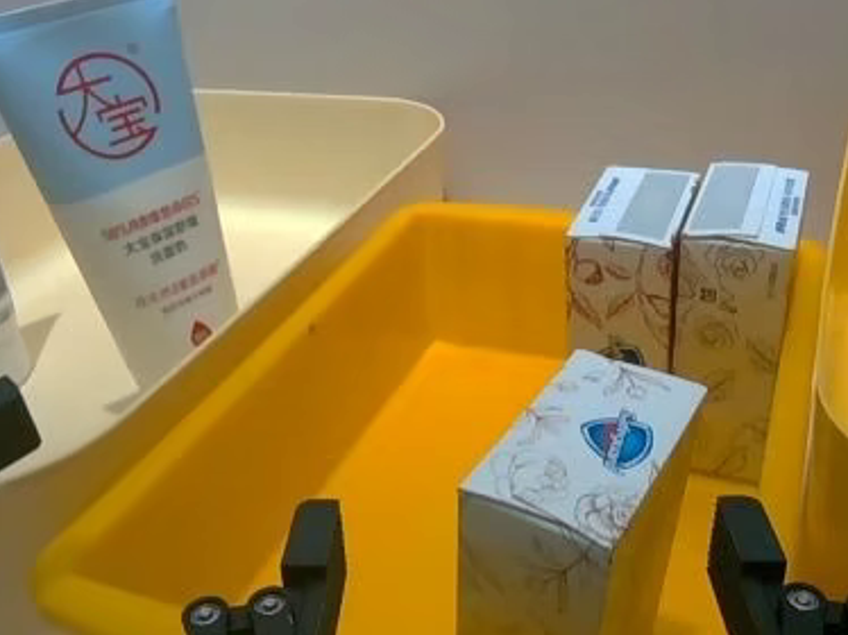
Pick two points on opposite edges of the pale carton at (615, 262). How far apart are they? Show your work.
True size ≈ 3.5 cm
Edges: (566, 255), (674, 271)
Apparent size = sqrt((674 - 566)^2 + (271 - 255)^2) = 109 px
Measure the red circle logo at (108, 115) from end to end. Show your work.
True size ≈ 3.7 cm
Edges: (108, 53), (108, 157)
Apparent size = 157 - 53 = 104 px
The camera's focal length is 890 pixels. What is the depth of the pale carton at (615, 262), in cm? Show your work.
Distance = focal length * true size / apparent size = 890 * 3.5 / 109 = 28.6 cm
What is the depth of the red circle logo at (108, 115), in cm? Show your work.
Distance = focal length * true size / apparent size = 890 * 3.7 / 104 = 31.7 cm
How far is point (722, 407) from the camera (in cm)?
31.1
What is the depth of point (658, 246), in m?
0.28
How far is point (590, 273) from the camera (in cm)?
29.5
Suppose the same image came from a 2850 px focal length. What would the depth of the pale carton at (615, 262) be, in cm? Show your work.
Distance = focal length * true size / apparent size = 2850 * 3.5 / 109 = 91.5 cm
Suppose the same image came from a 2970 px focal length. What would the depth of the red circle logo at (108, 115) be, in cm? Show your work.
Distance = focal length * true size / apparent size = 2970 * 3.7 / 104 = 105.7 cm
